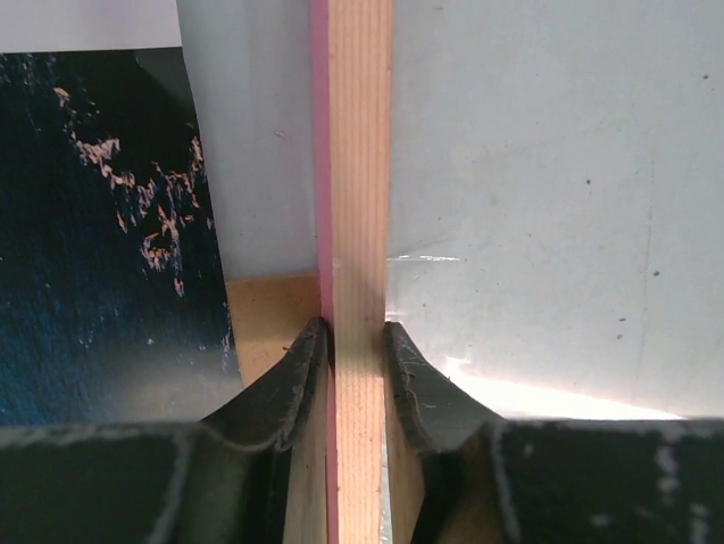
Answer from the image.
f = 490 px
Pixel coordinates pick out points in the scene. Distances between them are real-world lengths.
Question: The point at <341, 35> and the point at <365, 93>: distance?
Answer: About 1.4 cm apart.

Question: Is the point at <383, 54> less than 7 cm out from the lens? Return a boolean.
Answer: false

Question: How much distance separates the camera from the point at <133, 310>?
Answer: The depth is 13.7 cm.

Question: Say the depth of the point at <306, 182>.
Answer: I'd estimate 14.0 cm.

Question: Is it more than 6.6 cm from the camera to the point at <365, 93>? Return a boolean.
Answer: true

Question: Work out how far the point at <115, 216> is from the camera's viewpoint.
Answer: It's 12.8 cm away.

